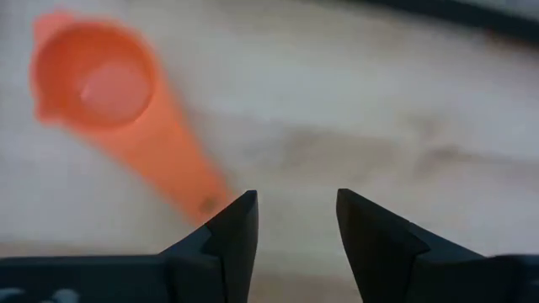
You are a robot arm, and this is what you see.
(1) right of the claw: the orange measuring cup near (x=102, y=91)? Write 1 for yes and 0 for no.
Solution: 0
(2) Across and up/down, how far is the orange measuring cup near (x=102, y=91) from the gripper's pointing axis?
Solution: Left 10.6cm, up 3.7cm.
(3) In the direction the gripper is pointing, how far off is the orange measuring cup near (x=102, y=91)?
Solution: 5.8cm.
